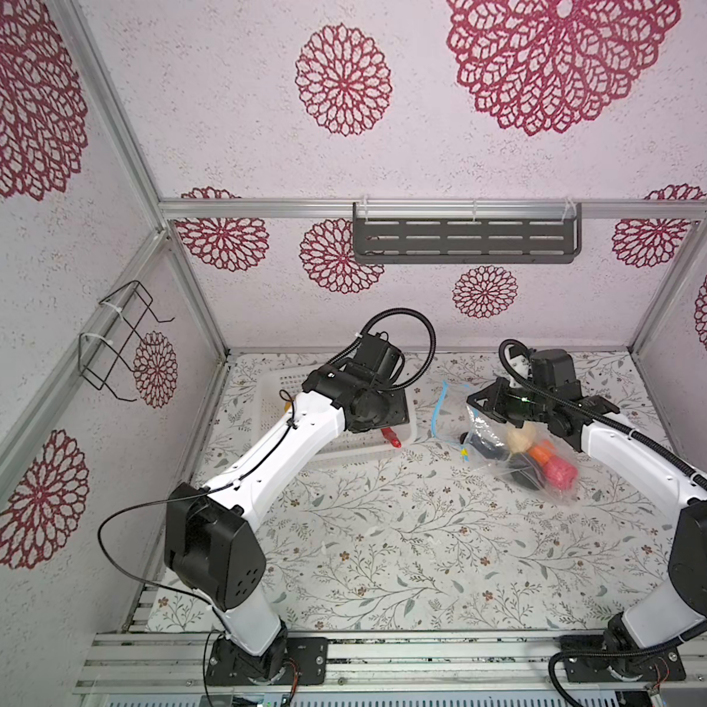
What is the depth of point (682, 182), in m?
0.92
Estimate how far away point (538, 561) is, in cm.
86.9
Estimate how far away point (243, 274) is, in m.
1.09
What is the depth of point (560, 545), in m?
0.89
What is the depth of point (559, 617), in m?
0.80
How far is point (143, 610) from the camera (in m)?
0.82
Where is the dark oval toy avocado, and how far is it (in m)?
(528, 479), 0.882 m
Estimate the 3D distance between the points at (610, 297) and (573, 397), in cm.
59.6
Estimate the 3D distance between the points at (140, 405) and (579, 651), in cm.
97.0
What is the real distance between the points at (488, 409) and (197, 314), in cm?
82.0
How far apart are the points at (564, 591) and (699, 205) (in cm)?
86.0
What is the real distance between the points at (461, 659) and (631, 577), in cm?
36.7
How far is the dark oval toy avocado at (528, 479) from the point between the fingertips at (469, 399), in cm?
20.4
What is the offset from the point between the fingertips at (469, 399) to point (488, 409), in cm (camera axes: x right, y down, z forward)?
1.9, 1.6, -10.3
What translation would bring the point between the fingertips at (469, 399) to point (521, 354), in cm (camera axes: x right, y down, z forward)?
8.5, -8.2, -6.6
